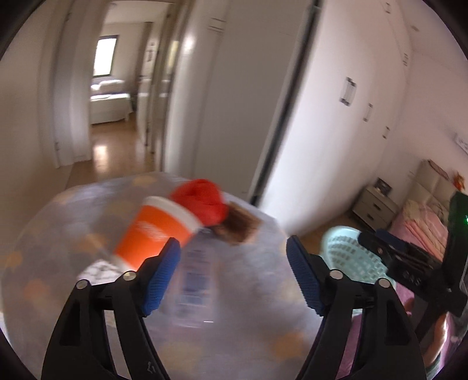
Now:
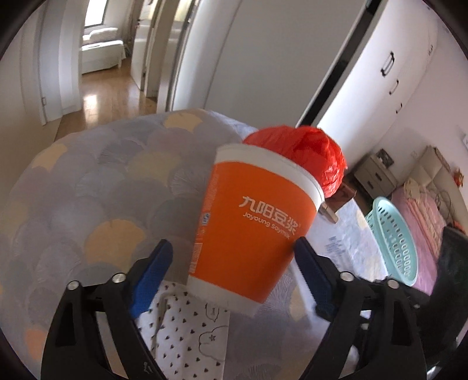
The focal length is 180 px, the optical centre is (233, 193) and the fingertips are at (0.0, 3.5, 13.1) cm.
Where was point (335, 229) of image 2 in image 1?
[244, 255]
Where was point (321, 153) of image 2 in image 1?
[198, 197]
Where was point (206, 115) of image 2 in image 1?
[160, 176]
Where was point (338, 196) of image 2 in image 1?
[243, 226]
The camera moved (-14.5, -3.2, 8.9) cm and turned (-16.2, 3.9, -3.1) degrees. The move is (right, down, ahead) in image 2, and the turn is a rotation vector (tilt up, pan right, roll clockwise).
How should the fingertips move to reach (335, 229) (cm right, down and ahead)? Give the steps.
Same point in image 1: (244, 255)
Lens distortion: too large to triangulate
Depth by eye ≈ 21.8 cm
Right of the camera ≈ 14.1 cm
Down from the camera ≈ 5.1 cm
Offset = (right, down, depth) - fingertips = (14.1, 5.1, 21.8) - (0.0, 3.5, 13.1) = (14.1, 1.6, 8.7) cm
Between the fingers? no
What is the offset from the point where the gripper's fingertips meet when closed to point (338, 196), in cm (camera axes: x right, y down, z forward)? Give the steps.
Same point in image 1: (243, 226)
Lens distortion: too large to triangulate
Depth by eye ≈ 21.1 cm
Right of the camera ≈ 14.0 cm
Down from the camera ≈ 0.4 cm
Offset = (right, down, depth) - fingertips = (14.0, 0.4, 21.1) - (0.0, 3.5, 13.1) = (14.0, -3.1, 8.0) cm
Between the fingers? no
